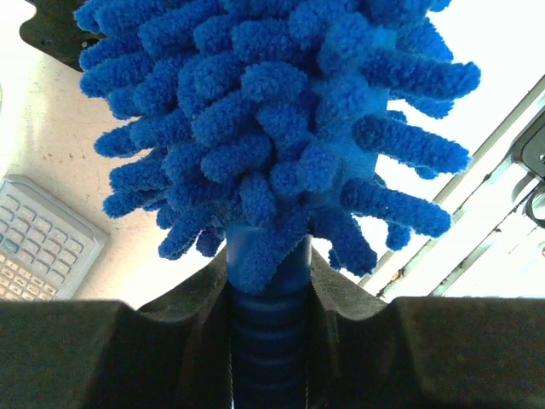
Prompt: From where this photo was taken, how far away is pixel [148, 161]? Round it.
Response: Roughly 8 centimetres

Prompt: When you look at this photo, can you tell me which of the two, pixel [66, 92] or pixel [364, 338], is positioned farther away from the camera that took it?
Response: Pixel [66, 92]

Prompt: Pixel [187, 382] — depth? Round it.
Response: Roughly 6 centimetres

Prompt: Tell me if pixel [232, 39] is nearer to the camera than 16 centimetres.
Response: Yes

Prompt: Pixel [98, 77] or pixel [123, 277]: which one is farther away from the camera?
Response: Pixel [123, 277]

Prompt: Length of the straight line joining pixel [98, 77] and pixel [187, 382]? Round it.
Response: Roughly 7 centimetres

